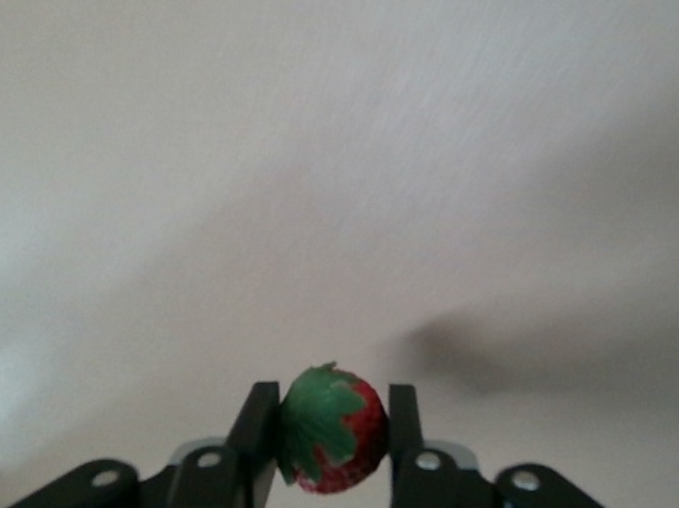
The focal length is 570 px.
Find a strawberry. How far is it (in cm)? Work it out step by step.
Pixel: (332, 417)
Opposite edges: (280, 427), (386, 427)
Apparent size = 386 - 280 = 106 px
Actual size ≈ 2.7 cm
Distance from the camera = focal length * actual size / apparent size = 570 * 2.7 / 106 = 14.5 cm
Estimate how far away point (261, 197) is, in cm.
21.5
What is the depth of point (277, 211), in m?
0.213
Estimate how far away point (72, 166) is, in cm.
25.3
